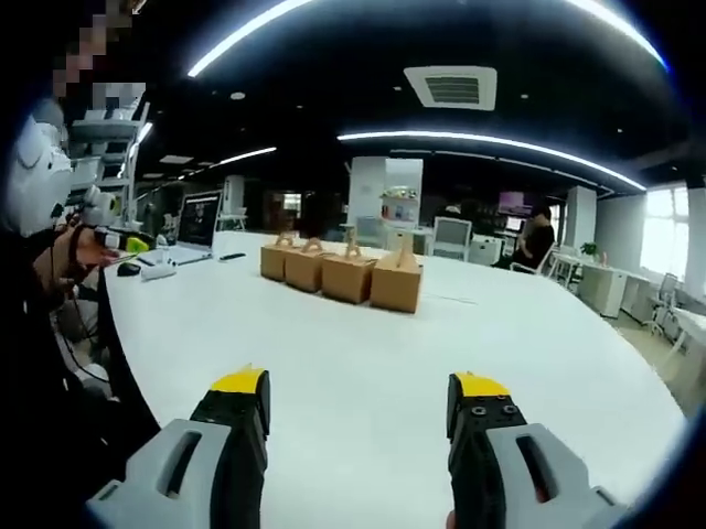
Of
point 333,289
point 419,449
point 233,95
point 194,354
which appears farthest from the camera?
point 233,95

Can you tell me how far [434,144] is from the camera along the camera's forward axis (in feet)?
14.266

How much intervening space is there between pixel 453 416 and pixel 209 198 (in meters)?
1.031

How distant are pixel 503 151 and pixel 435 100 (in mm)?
2669

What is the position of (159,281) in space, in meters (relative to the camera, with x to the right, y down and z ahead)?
(-0.547, 0.042, 0.464)

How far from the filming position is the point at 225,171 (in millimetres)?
4832

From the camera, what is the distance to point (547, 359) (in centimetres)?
26.9

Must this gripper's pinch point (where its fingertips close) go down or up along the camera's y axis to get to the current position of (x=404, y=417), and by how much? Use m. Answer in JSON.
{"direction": "down", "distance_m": 0.098}

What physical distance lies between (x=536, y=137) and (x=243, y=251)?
13.437ft

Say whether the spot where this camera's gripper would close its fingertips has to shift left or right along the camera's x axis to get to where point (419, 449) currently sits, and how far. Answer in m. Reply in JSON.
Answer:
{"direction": "right", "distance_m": 0.044}

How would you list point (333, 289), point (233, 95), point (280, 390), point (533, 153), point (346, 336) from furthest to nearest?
point (533, 153) → point (233, 95) → point (333, 289) → point (346, 336) → point (280, 390)

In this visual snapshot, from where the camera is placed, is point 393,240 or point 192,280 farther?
point 393,240

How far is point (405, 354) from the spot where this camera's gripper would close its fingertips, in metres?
0.207

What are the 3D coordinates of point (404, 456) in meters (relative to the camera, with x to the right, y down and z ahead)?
(0.040, 0.165, 0.148)

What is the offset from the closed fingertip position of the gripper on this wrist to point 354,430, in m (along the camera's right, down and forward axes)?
(-0.015, 0.098, 0.051)

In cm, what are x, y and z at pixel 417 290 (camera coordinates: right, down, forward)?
(11.4, 4.6, 44.0)

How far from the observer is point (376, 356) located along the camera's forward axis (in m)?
0.305

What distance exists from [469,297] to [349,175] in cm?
503.5

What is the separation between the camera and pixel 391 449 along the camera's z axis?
157 millimetres

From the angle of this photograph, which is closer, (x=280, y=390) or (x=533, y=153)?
(x=280, y=390)

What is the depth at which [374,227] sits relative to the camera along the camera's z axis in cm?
355.2

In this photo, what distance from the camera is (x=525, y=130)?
2.353 meters

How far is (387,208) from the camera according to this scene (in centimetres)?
420.4

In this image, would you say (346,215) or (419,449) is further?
(346,215)

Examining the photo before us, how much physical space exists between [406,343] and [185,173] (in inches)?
262.66

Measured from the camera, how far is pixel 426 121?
119.89 inches

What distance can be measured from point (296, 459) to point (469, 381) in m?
0.155
